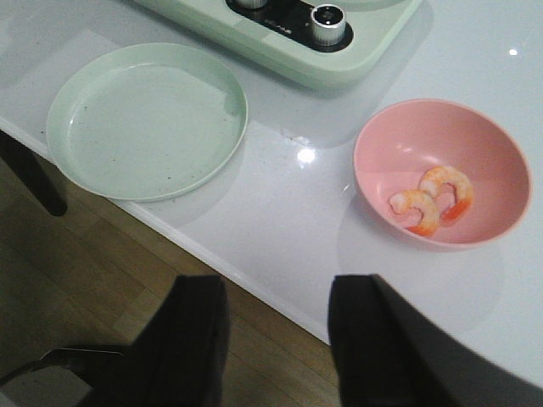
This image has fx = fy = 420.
Q: What's the depth of the pink bowl located at (394, 144) in this frame?
A: 370 mm.
Q: What's the depth of pixel (476, 289) in this frame?
A: 337 mm.
Q: What's the depth of pixel (427, 137) in this frame?
A: 371 mm.
Q: What's the depth of pixel (199, 24) in this frame?
A: 421 mm.
Q: What's the depth of pixel (495, 176) in this frame?
A: 348 mm.
